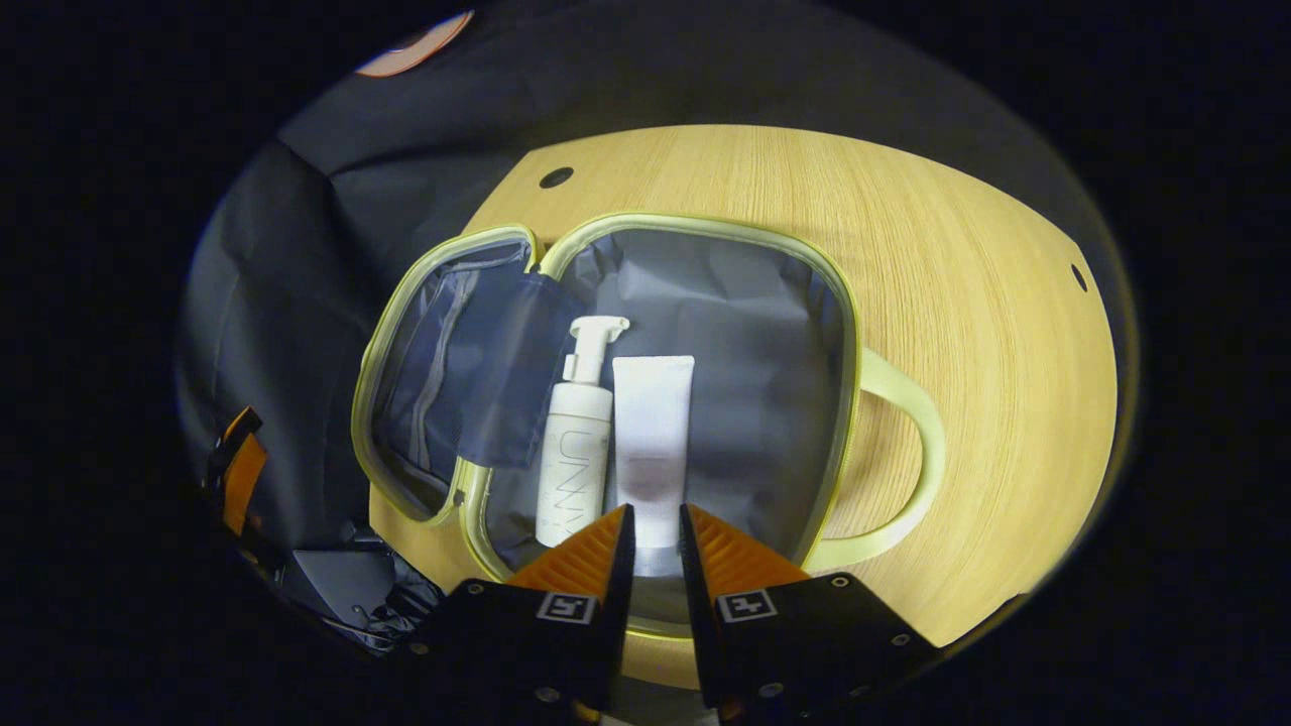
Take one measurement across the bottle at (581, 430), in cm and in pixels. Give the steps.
Real span ≈ 4.1 cm
Edge pixels: (546, 425), (609, 435)
Span in pixels = √((609 - 546)² + (435 - 425)²) = 64 px
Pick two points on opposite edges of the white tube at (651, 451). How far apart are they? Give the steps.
Real span ≈ 4.6 cm
Edge pixels: (615, 451), (685, 451)
Span in pixels = 685 - 615 = 70 px
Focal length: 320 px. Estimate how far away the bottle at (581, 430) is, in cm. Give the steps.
Distance = focal length × real span / span in pixels = 320 × 4.1 / 64 = 20.5 cm
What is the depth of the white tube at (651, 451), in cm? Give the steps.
Distance = focal length × real span / span in pixels = 320 × 4.6 / 70 = 21.0 cm
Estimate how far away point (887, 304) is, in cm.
23.0
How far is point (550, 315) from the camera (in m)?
0.230
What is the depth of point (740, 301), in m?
0.242
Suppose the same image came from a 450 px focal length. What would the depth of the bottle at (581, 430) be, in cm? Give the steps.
Distance = focal length × real span / span in pixels = 450 × 4.1 / 64 = 28.8 cm
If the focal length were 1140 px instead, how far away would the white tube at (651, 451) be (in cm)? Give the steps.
Distance = focal length × real span / span in pixels = 1140 × 4.6 / 70 = 74.9 cm
